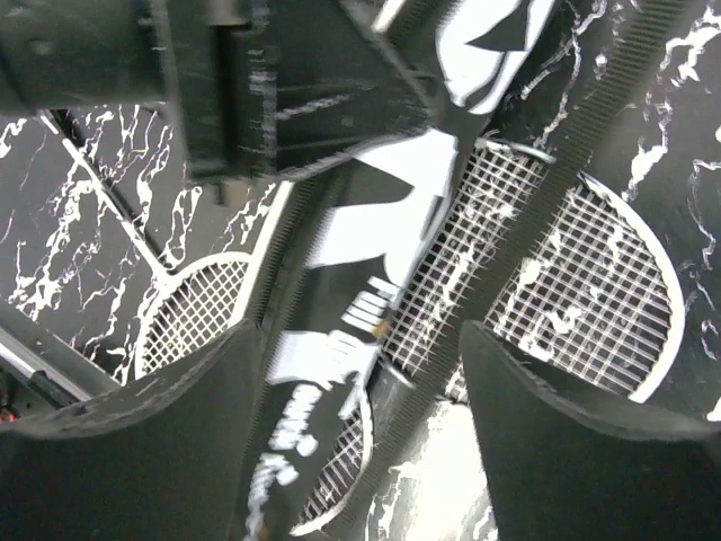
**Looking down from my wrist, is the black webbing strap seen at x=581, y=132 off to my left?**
No

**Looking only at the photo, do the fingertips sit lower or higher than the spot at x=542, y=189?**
Lower

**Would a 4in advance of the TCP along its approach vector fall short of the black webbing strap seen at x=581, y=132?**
Yes

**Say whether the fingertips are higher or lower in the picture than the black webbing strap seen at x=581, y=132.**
Lower

